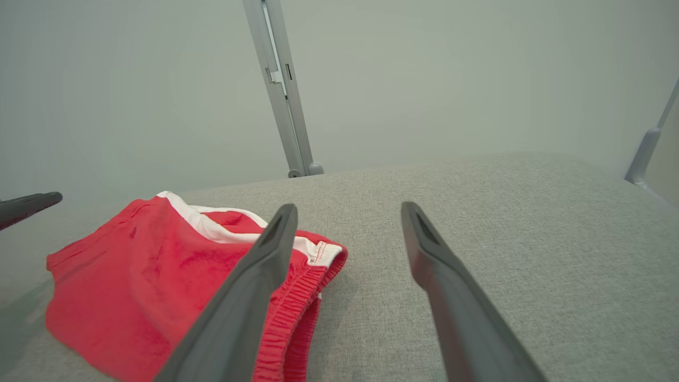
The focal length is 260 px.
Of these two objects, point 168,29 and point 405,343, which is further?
point 168,29

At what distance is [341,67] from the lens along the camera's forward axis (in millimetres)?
609

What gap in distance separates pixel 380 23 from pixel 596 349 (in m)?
0.620

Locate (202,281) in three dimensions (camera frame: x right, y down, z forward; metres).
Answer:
(-0.111, 0.074, 0.209)

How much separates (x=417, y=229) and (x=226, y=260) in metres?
0.185

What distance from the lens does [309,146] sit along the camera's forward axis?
2.335 feet

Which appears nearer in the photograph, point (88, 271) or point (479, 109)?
point (88, 271)

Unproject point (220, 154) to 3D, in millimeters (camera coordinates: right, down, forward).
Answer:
(-324, -99, 709)

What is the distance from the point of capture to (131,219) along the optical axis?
1.017ft

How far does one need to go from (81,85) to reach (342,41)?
2.116ft

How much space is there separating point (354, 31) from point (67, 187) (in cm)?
93.9

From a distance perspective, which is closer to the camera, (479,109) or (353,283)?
(353,283)

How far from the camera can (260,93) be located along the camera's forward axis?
0.630m

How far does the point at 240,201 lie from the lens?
364 mm

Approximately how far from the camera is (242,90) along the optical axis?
625mm

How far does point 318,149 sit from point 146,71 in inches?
17.53

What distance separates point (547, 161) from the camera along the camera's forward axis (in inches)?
14.39

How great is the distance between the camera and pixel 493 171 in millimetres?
349

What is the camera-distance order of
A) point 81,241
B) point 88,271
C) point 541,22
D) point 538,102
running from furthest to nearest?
point 538,102 → point 541,22 → point 81,241 → point 88,271

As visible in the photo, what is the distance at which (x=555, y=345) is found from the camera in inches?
6.19

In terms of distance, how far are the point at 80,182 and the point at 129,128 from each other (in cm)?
27.2

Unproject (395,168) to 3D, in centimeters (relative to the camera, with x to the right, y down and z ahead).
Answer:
(8.4, -3.2, 38.8)

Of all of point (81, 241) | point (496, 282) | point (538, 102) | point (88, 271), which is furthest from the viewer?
point (538, 102)
